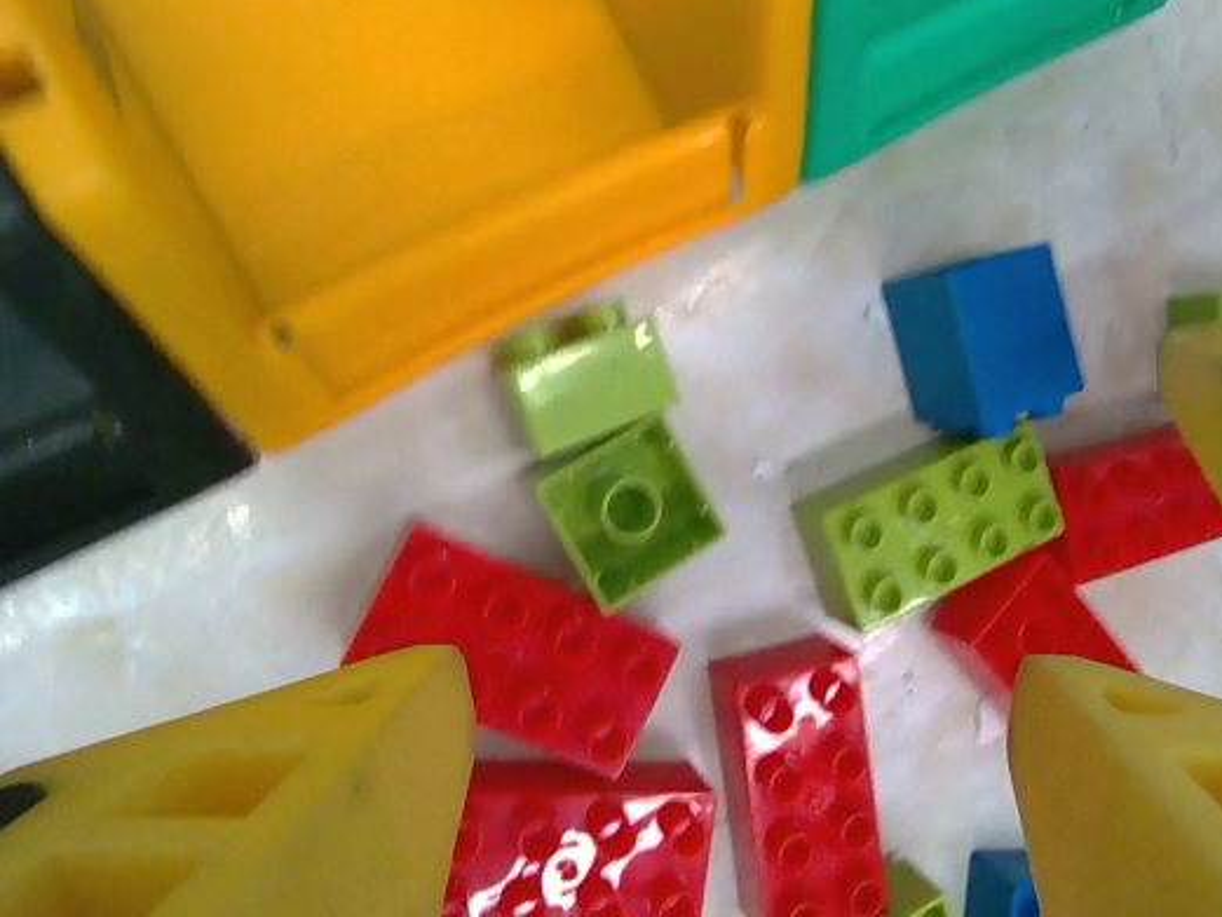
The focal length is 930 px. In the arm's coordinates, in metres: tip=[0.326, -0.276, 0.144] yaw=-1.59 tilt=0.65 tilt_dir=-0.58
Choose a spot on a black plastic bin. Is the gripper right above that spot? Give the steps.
Black plastic bin: pixel (59, 416)
Where the gripper would land: (531, 550)
Gap right in the image ≈ -0.083 m
Gap up in the image ≈ 0.028 m
Image right, in the arm's axes = (cos(yaw), sin(yaw)) = (cos(-1.59), sin(-1.59)) = (-0.019, -1.000)
Image up, in the arm's axes = (-sin(yaw), cos(yaw)) = (1.000, -0.019)
Move = gap right · image right + gap up · image up = -0.083 · (-0.019, -1.000) + 0.028 · (1.000, -0.019) = (0.030, 0.082) m
Goal = tip + move = (0.326, -0.276) + (0.030, 0.082) = (0.356, -0.194) m
Distance to move = √(0.030² + 0.082²) = 0.087 m
Lined up (within 0.02 m)? 0.087 ≥ 0.02, so no
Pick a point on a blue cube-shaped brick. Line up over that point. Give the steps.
Blue cube-shaped brick: pixel (986, 343)
Where the gripper would land: (531, 550)
Gap right in the image ≈ 0.099 m
Gap up in the image ≈ 0.049 m
Image right, in the arm's axes = (cos(yaw), sin(yaw)) = (cos(-1.59), sin(-1.59)) = (-0.019, -1.000)
Image up, in the arm's axes = (-sin(yaw), cos(yaw)) = (1.000, -0.019)
Move = gap right · image right + gap up · image up = 0.099 · (-0.019, -1.000) + 0.049 · (1.000, -0.019) = (0.047, -0.100) m
Goal = tip + move = (0.326, -0.276) + (0.047, -0.100) = (0.373, -0.376) m
Distance to move = √(0.047² + (-0.100)²) = 0.110 m
Lined up to begin with (within 0.02 m)? 0.110 ≥ 0.02, so no
